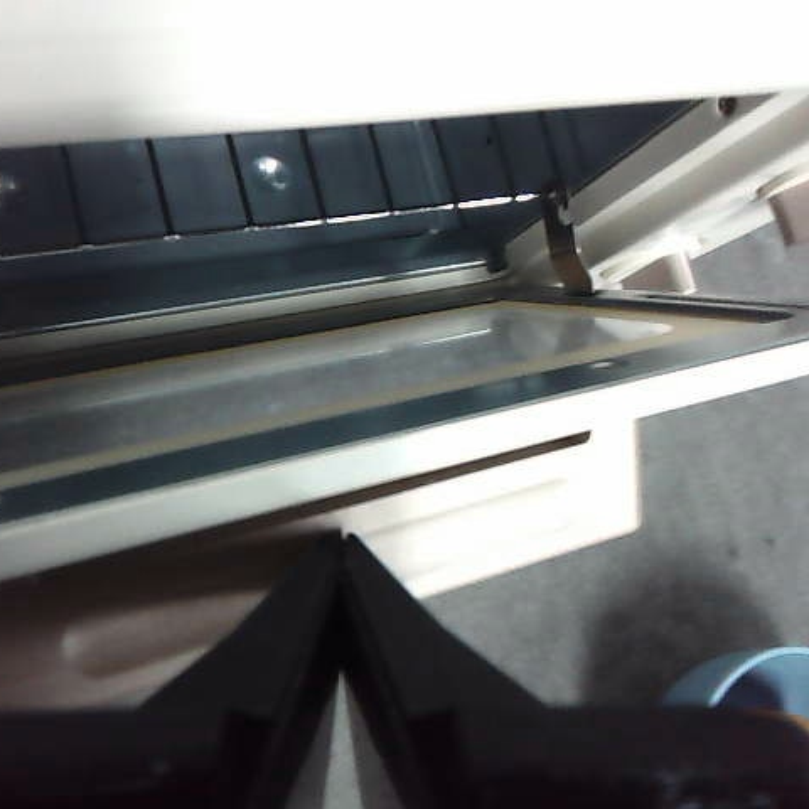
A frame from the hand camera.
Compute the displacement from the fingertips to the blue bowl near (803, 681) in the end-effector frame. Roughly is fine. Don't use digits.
right: seven inches, down: six inches, forward: six inches

